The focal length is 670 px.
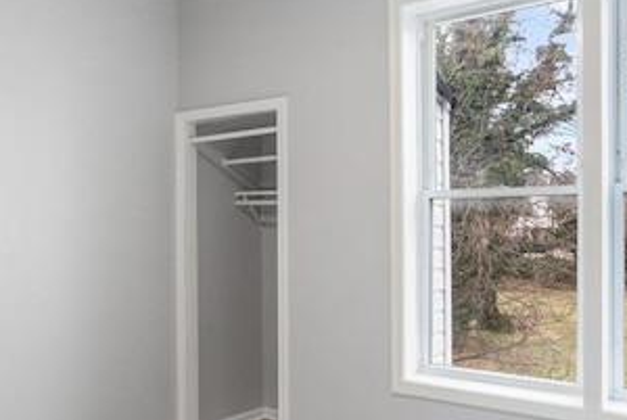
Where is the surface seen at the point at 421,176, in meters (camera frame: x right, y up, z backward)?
(0.50, 0.15, -3.25)

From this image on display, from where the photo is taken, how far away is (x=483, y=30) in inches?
125

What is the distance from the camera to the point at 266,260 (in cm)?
468

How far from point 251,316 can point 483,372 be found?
6.24ft

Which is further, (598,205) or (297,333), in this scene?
(297,333)

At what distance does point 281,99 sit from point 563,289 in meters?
1.64

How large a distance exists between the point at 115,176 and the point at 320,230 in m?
1.14

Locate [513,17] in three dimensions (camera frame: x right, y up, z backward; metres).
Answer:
(0.86, 0.83, -3.10)

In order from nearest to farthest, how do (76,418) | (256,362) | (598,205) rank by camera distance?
(598,205) < (76,418) < (256,362)

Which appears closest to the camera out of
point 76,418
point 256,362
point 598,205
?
point 598,205

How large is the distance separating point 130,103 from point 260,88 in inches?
28.1

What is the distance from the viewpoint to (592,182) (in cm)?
273

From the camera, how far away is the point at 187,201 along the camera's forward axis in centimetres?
391

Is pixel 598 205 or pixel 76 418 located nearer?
pixel 598 205

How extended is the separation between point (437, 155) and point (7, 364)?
2230 millimetres

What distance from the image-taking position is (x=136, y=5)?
372 cm

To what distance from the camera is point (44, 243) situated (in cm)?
317

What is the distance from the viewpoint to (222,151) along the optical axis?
4328 millimetres

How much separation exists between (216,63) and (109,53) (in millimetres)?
586

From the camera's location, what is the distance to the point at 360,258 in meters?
3.25

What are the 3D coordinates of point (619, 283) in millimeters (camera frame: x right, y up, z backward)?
(1209, -300, -2754)

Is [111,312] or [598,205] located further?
[111,312]

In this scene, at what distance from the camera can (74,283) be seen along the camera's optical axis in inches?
130
